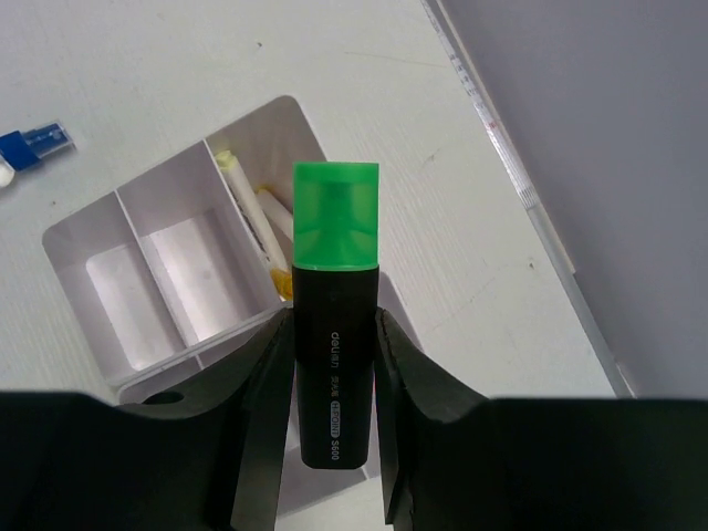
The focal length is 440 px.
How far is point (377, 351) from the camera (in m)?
0.113
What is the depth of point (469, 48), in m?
0.425
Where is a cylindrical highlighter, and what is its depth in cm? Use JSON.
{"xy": [335, 264], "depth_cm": 12.8}
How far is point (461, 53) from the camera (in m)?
0.423
